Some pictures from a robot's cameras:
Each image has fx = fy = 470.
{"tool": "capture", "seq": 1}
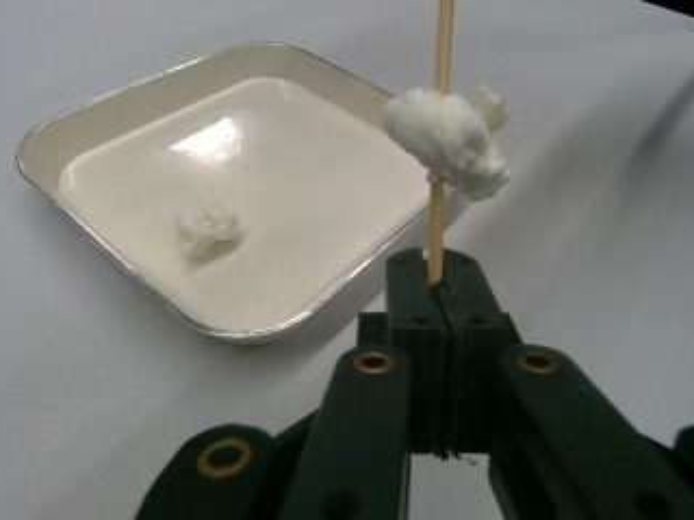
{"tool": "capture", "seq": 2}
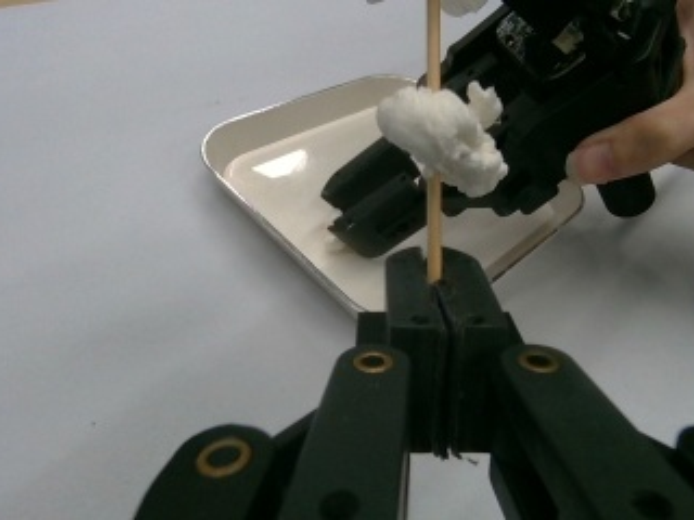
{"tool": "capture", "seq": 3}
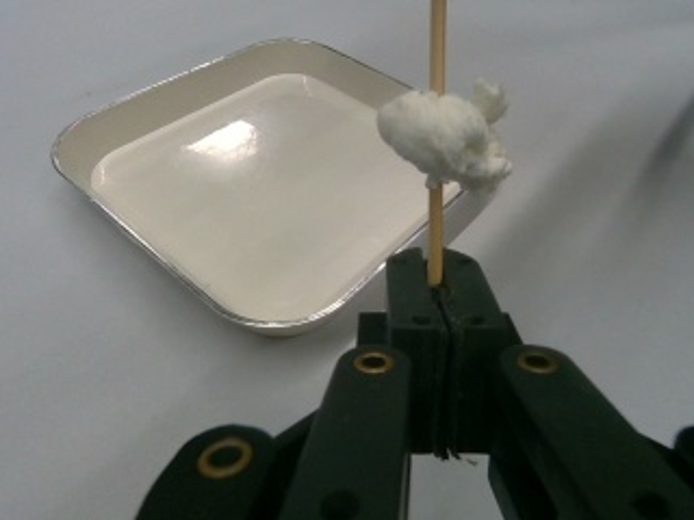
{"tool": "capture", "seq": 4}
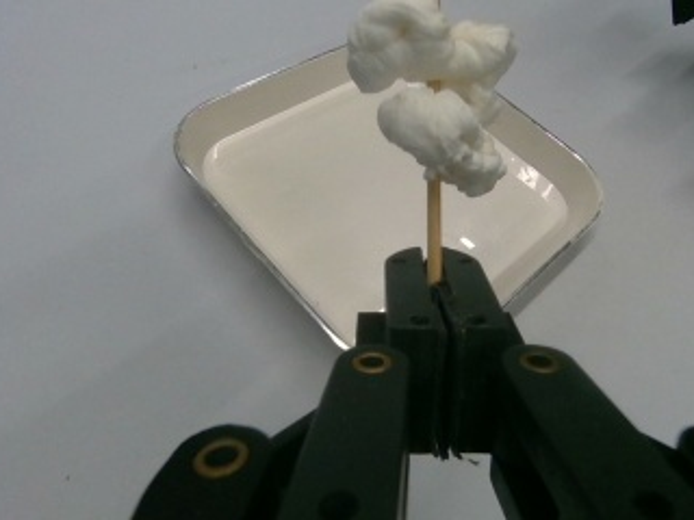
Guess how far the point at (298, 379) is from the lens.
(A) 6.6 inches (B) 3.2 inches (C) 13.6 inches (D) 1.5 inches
(A) 6.6 inches
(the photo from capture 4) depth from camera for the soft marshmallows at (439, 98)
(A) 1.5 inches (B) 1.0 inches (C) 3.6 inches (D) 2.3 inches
(C) 3.6 inches
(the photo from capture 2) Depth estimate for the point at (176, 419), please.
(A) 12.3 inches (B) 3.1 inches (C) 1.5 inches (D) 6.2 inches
(D) 6.2 inches
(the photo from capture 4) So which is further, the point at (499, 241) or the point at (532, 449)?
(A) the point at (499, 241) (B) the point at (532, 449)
(A) the point at (499, 241)
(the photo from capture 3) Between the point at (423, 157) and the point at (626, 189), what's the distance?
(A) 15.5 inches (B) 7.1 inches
(B) 7.1 inches
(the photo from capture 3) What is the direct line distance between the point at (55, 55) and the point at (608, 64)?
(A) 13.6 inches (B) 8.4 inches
(A) 13.6 inches
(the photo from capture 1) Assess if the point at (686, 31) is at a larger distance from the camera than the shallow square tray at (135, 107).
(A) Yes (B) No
(A) Yes
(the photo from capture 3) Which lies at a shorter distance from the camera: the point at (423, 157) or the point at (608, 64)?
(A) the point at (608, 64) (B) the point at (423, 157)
(B) the point at (423, 157)
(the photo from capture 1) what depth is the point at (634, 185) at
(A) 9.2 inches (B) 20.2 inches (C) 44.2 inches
(A) 9.2 inches
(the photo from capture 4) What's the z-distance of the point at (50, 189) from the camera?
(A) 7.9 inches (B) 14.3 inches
(A) 7.9 inches
